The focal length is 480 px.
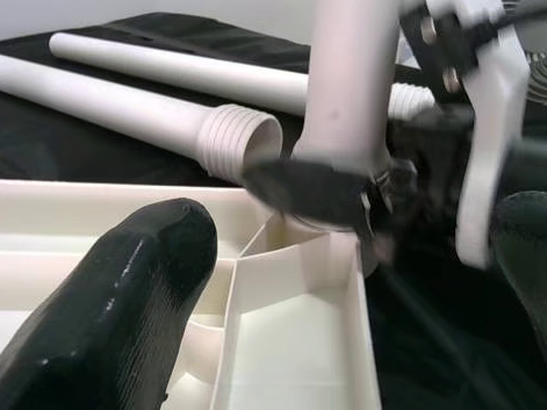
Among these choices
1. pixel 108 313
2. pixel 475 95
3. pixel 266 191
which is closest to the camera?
pixel 108 313

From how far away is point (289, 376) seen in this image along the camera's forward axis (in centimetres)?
17.7

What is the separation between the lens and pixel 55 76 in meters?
0.367

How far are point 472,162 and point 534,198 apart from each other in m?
0.093

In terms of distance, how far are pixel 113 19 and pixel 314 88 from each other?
0.548m

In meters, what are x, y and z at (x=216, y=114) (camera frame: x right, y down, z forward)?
(-0.035, -0.057, 0.297)

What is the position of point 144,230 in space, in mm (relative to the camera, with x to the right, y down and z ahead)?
(-20, 4, 77)

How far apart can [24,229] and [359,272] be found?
16.0 centimetres

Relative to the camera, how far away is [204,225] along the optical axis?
9.4 centimetres

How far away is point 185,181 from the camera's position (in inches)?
11.92

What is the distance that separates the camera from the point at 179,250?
0.083m

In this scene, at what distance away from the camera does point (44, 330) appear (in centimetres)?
6.0

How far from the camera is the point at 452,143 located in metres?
0.185

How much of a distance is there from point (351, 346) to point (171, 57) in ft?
1.038

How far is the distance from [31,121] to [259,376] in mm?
292

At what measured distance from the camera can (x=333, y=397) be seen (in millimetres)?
169

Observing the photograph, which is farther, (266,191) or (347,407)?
(266,191)

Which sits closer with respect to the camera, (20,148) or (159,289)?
(159,289)

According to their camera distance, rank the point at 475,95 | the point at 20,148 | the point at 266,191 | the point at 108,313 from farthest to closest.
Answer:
the point at 20,148, the point at 266,191, the point at 475,95, the point at 108,313

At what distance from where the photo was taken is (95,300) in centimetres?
6.3

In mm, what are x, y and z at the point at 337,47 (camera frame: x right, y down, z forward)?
(26, -63, 185)

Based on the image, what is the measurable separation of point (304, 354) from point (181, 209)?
0.376 feet

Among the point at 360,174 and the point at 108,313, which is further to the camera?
the point at 360,174
